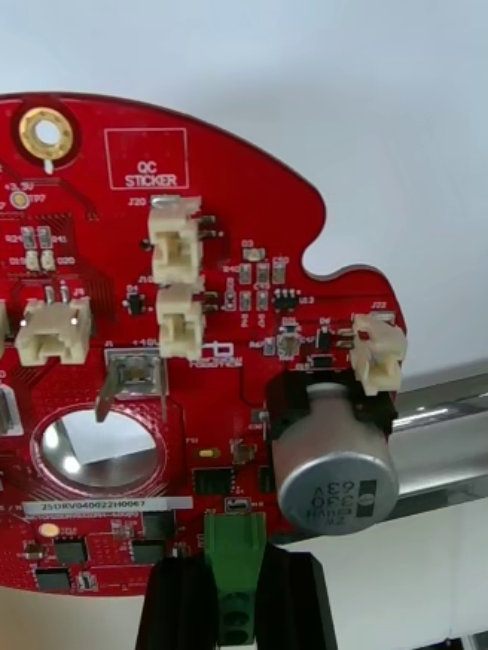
Of the round red circuit board at pixel <124, 327> and the spot at <430, 98>, which sits deeper in the scene?
spot at <430, 98>
how far is the round red circuit board at pixel <124, 327> from the spot at <381, 424> in real life
In cm, please. Number only.
4.4
Between the spot at <466, 374> and the spot at <395, 81>, what's the distance, in cm? Number only.
10.7
Looking at this photo, would you say the spot at <432, 385> is nearer to the camera than the spot at <79, 476>? (yes/no)
No
Range to the spot at <395, 81>, in cm? Number only.
14.7
Is the distance from the camera to the spot at <466, 374> greater than the distance to the spot at <30, 243>? (yes/no)
Yes
Does the gap between the lens and the spot at <381, 424> exceed 6 centimeters? (yes/no)
Yes
